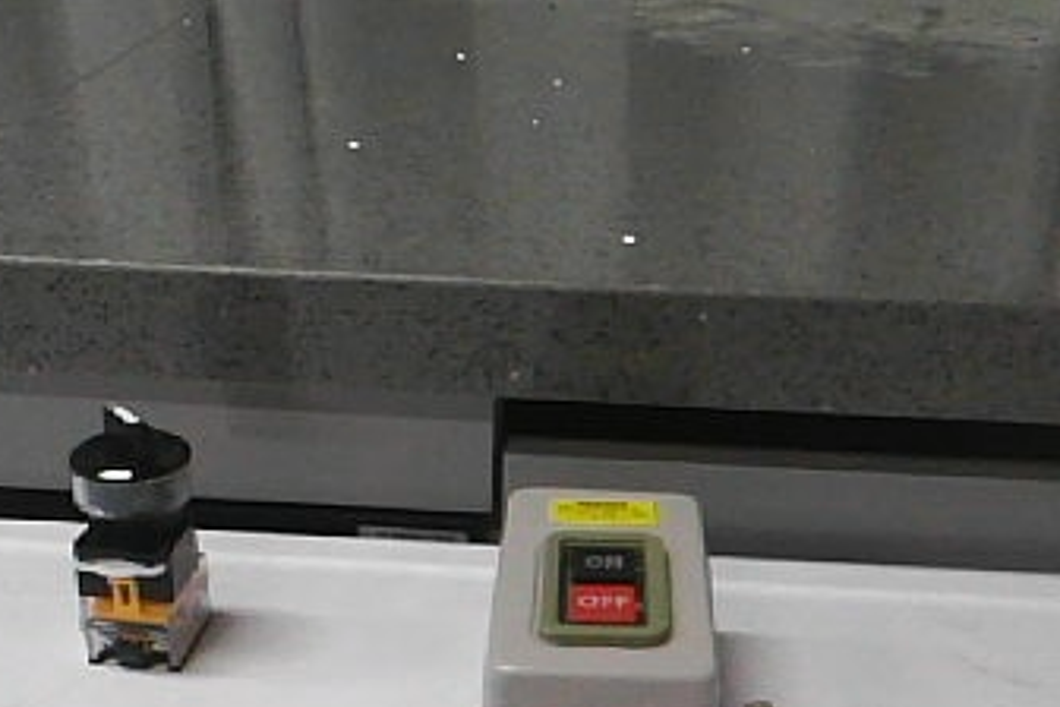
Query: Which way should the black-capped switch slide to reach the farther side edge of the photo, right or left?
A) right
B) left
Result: A)
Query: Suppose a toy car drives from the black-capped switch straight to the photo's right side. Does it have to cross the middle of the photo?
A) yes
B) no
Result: A)
